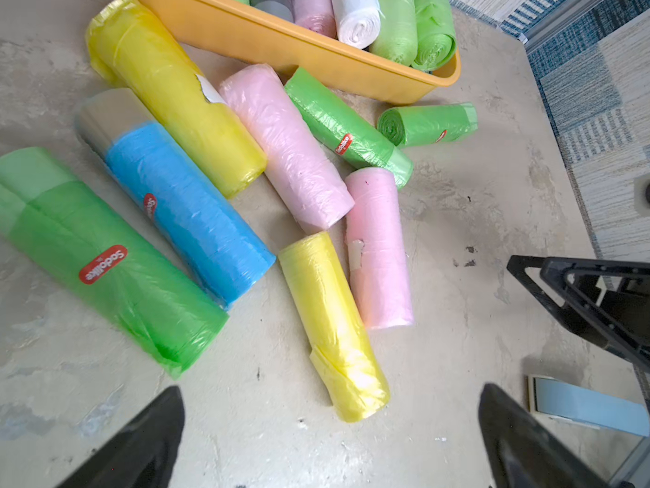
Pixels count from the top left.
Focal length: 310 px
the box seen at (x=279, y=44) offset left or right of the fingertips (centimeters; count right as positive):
-4.4
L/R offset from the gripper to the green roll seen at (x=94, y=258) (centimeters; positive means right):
-12.8
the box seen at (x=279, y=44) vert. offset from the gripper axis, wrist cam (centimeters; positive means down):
-9.3
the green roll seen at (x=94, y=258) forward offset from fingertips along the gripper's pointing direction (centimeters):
7.9
